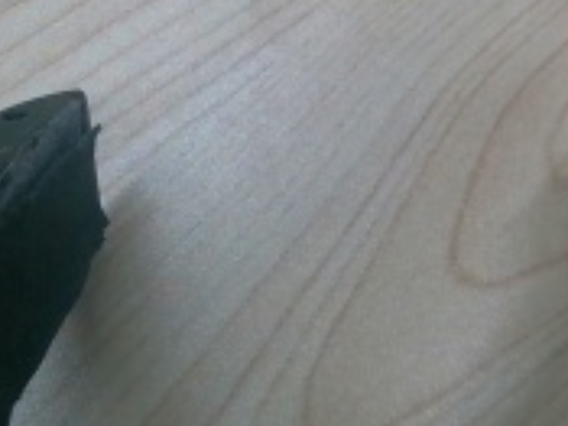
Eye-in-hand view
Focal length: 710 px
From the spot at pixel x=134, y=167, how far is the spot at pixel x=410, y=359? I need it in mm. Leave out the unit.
49
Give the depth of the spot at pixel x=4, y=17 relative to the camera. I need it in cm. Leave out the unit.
11.8
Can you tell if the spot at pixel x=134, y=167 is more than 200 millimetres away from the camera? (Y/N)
N
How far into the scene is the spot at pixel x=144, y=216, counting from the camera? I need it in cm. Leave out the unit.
10.5
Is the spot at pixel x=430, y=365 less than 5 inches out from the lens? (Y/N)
Y
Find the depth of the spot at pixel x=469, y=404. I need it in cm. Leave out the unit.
9.4
